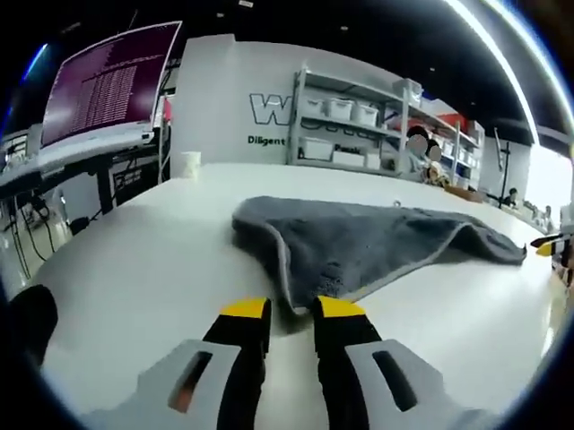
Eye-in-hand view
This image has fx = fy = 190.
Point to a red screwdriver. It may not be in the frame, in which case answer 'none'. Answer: none
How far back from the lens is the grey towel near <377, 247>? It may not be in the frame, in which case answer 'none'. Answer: 0.2 m.
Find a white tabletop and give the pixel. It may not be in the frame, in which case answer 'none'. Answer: <134, 260>
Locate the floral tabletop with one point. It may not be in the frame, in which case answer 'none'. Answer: none
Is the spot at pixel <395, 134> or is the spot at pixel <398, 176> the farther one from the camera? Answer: The spot at pixel <395, 134>.
